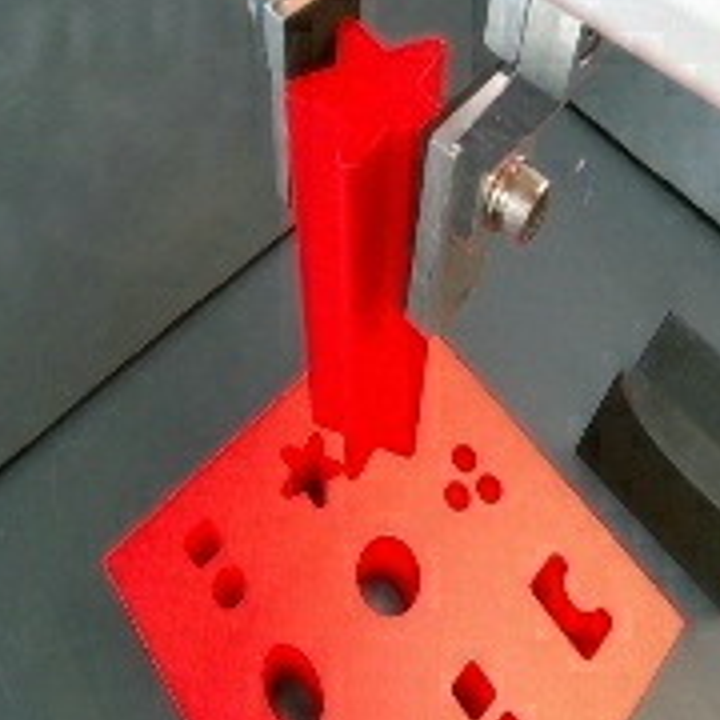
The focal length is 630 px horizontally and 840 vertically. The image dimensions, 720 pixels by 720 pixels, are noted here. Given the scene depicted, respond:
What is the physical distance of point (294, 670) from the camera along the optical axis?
348mm

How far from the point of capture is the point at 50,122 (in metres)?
0.40

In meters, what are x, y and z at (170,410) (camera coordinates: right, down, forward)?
(-0.134, 0.027, 0.437)

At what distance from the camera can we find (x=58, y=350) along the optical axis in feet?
1.37

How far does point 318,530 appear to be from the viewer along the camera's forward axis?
356 millimetres

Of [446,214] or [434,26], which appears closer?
[446,214]

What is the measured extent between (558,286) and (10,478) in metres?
0.42

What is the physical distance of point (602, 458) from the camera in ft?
1.41

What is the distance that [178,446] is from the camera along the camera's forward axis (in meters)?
0.43

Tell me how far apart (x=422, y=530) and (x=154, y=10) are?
1.060 feet

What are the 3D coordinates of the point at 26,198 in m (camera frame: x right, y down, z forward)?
(-0.218, -0.079, 0.398)

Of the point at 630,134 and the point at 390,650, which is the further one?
the point at 630,134

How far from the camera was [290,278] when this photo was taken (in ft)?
1.63

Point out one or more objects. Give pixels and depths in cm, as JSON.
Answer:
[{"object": "flat red block", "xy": [394, 642], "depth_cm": 33.3}]

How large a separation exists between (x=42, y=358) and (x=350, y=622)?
0.25 meters

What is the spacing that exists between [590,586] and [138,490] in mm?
283

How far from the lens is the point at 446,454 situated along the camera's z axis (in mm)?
383

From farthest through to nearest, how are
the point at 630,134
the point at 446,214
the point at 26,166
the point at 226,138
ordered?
the point at 630,134
the point at 226,138
the point at 26,166
the point at 446,214
